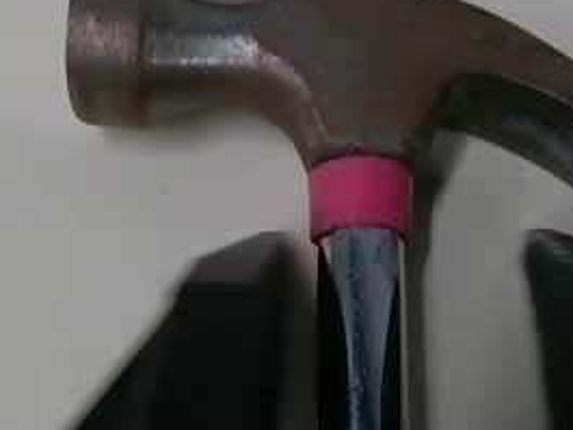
Need to know how much deeper the hammer near <329, 85> is than the spot at <225, 329>.
A) 8 centimetres B) 2 centimetres C) 4 centimetres
B
Could you tell me how far apart the spot at <411, 113> and the spot at <225, 76> really are?
A) 4 centimetres B) 2 centimetres
B
I'm wondering how far the spot at <225, 329> is from the hammer near <329, 85>.
A) 2 centimetres B) 1 centimetre C) 3 centimetres
C
